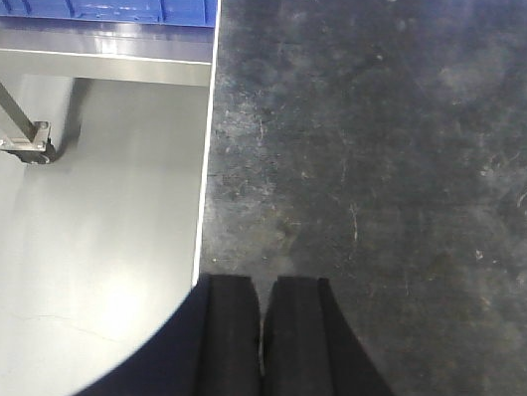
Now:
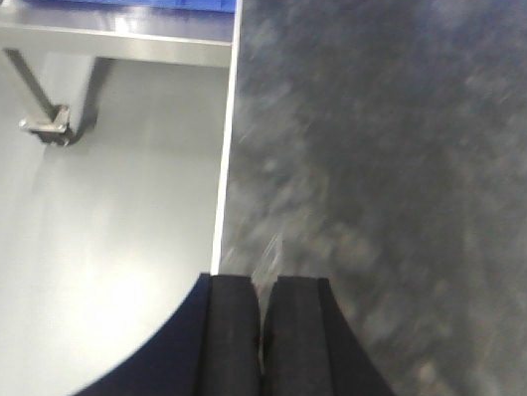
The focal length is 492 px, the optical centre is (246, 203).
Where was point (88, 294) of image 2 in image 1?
[74, 320]
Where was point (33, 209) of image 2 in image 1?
[14, 231]
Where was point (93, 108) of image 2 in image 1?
[75, 126]
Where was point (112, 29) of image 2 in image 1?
[91, 49]
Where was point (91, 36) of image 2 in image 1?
[69, 57]
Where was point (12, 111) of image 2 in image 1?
out of view
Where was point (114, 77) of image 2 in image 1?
[96, 93]
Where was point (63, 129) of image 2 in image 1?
[43, 148]
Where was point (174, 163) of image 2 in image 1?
[161, 179]
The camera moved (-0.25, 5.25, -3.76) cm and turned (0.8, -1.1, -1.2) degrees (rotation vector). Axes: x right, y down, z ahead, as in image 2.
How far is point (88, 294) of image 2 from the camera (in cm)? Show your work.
Same point in image 1: (74, 320)
Lens distortion: small
With the camera's turn undone = (74, 320) rotated by (-0.8, 1.1, 1.2) degrees = (82, 323)
Parallax in y = 323 - 294 = 29 px
Pixels from centre = 323 - 203 = 120 px
Depth = (focal length * move down - pixels from centre * move ahead) / parallax = (492 * 5.25 - 120 * (-3.76)) / 29 = (2583 - (-451.2)) / 29 = 3034.2 / 29 = 104.6 cm
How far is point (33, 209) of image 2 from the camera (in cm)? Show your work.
Same point in image 1: (14, 231)
Lens distortion: small
With the camera's turn undone = (14, 231) rotated by (-0.8, 1.1, 1.2) degrees = (25, 233)
Parallax in y = 233 - 209 = 24 px
Pixels from centre = 233 - 203 = 30 px
Depth = (focal length * move down - pixels from centre * move ahead) / parallax = (492 * 5.25 - 30 * (-3.76)) / 24 = (2583 - (-112.8)) / 24 = 2695.8 / 24 = 112.3 cm
